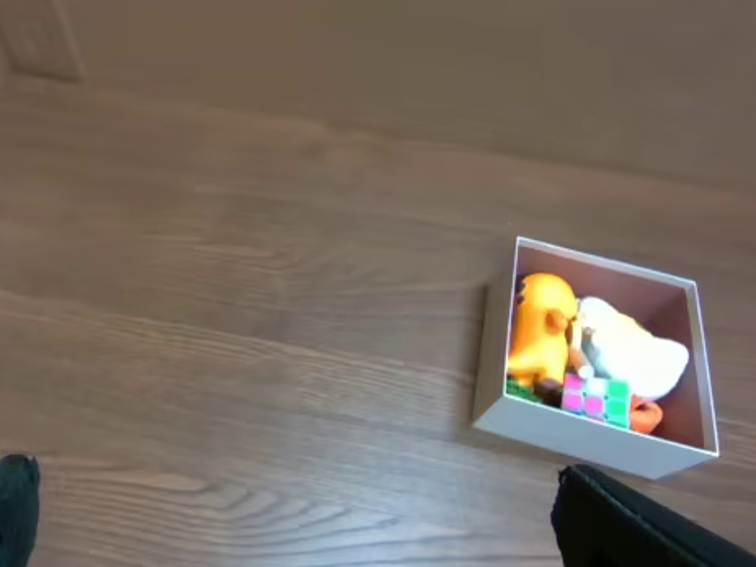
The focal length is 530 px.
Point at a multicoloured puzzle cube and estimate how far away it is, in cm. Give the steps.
Location: (598, 397)
Edges: (594, 419), (600, 378)
Size in the image = sqrt((600 - 594)**2 + (419 - 378)**2) = 41 px
True size ~ 4.1 cm
Distance from the camera = focal length * true size / size in the image = 530 * 4.1 / 41 = 53.0 cm
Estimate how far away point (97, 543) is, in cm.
48.1
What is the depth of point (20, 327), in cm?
58.7
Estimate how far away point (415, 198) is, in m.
0.720
